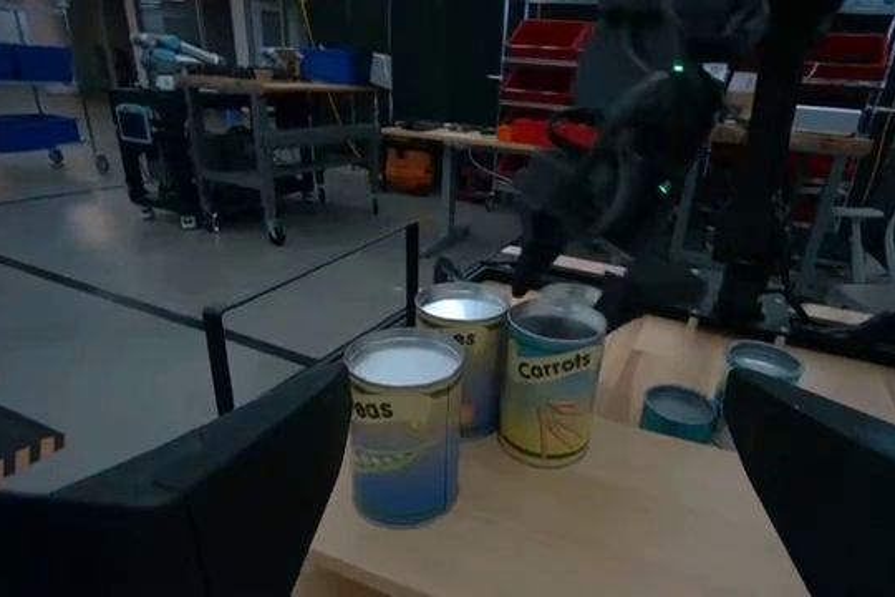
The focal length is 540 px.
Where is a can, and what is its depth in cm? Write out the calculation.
Location: (401, 362)
Edge pixels: (404, 329), (404, 526)
Size in the image = 526 − 329 = 197 px
Physical size ≈ 11.7 cm
Distance = focal length × physical size ÷ size in the image = 540 × 11.7 ÷ 197 = 32.1 cm
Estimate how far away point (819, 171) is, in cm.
244.1
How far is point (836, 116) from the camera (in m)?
2.22
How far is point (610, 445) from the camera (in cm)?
40.3
